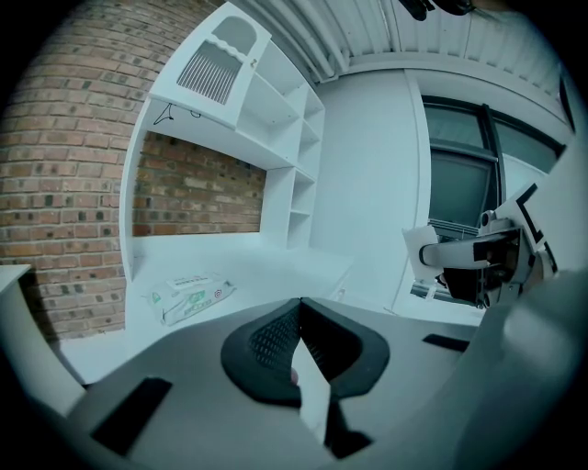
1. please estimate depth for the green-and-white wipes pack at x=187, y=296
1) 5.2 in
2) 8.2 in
2
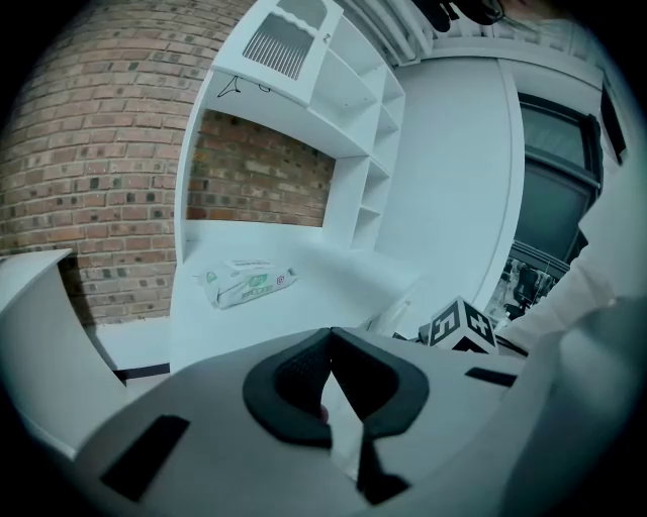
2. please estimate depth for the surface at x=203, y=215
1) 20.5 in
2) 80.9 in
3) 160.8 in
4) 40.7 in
1
